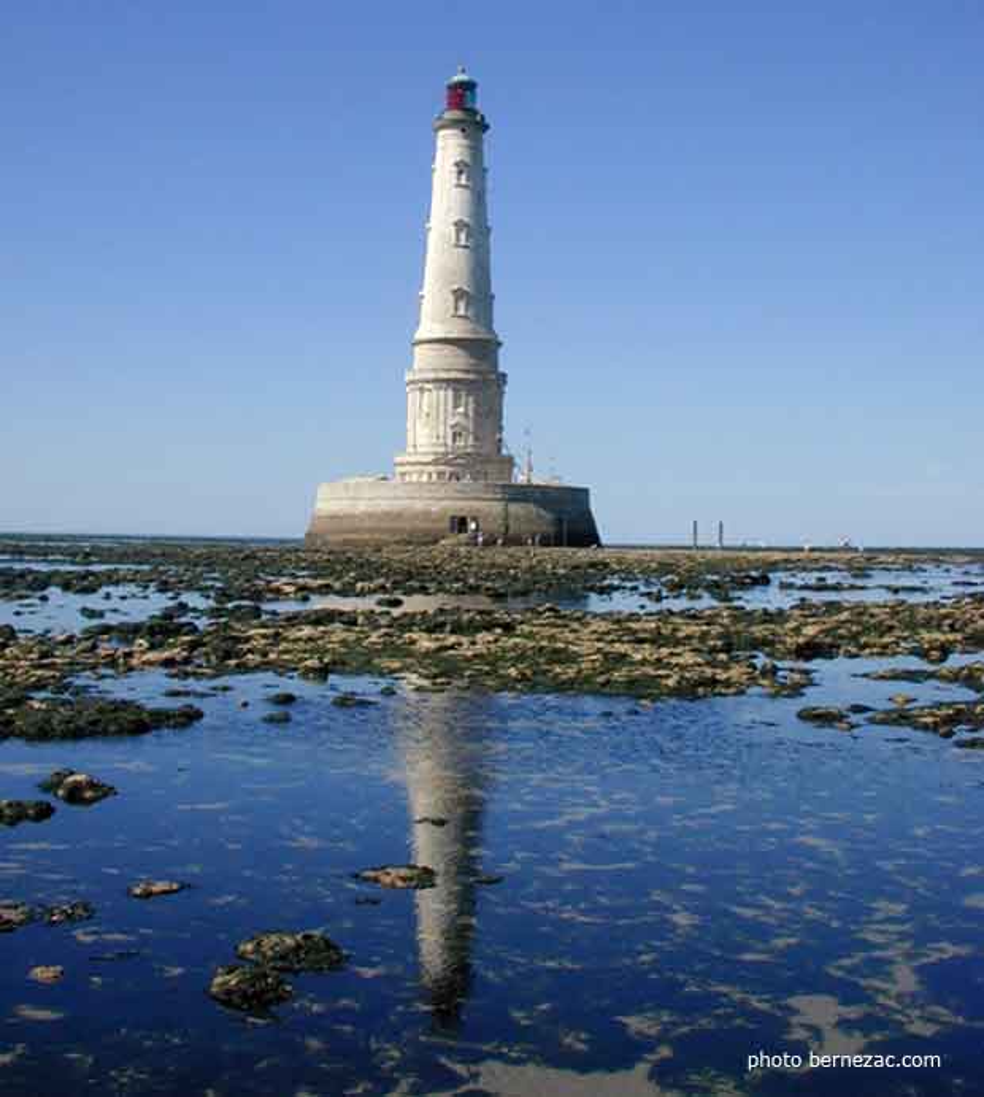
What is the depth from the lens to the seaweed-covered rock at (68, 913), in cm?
927.3
